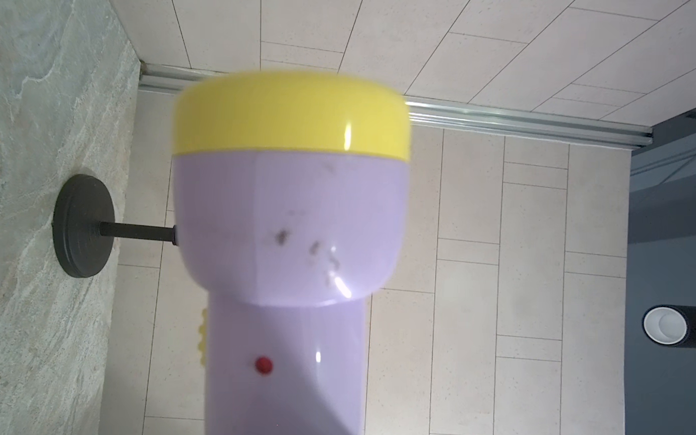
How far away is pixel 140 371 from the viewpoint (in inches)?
18.97

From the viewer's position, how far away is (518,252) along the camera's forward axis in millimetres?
704

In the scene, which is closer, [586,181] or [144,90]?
[144,90]

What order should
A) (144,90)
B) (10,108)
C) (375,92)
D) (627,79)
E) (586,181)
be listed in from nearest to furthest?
1. (375,92)
2. (10,108)
3. (144,90)
4. (627,79)
5. (586,181)

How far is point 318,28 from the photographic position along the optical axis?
1.679 feet

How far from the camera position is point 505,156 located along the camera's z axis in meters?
0.729

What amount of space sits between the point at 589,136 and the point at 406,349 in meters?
0.514

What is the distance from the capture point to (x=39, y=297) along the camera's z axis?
0.897 ft

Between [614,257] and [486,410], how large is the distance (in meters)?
0.376

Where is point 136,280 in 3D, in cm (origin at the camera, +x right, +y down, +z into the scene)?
(-35.4, 9.6, 50.4)

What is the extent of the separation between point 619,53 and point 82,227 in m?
0.739

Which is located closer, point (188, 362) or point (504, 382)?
point (188, 362)

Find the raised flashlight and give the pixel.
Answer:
[287,224]

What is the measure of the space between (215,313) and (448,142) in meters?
0.681

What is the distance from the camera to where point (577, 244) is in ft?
2.425

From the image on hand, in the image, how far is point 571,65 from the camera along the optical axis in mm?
604

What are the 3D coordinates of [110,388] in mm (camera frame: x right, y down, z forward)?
(-383, 258, 461)

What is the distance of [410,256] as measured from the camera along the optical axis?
0.645 m
